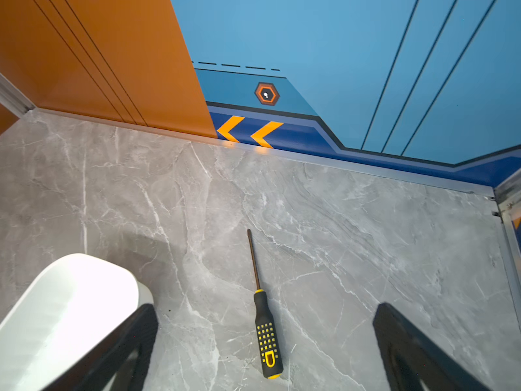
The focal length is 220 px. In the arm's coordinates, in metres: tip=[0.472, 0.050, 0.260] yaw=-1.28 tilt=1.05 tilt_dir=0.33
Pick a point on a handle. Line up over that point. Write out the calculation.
Handle: pixel (265, 325)
Where the gripper would land: (281, 335)
Error right in the picture ≈ -0.020 m
Error up in the picture ≈ 0.009 m
Picture right, in the arm's axes = (cos(yaw), sin(yaw)) = (cos(-1.28), sin(-1.28)) = (0.287, -0.958)
Picture up, in the arm's axes = (-sin(yaw), cos(yaw)) = (0.958, 0.287)
Move = error right × picture right + error up × picture up = -0.020 × (0.287, -0.958) + 0.009 × (0.958, 0.287) = (0.003, 0.022) m
Goal = tip + move = (0.472, 0.050) + (0.003, 0.022) = (0.475, 0.072) m
Length of the move = √(0.003² + 0.022²) = 0.022 m
Lined up already (within 0.02 m)? 0.022 ≥ 0.02, so no
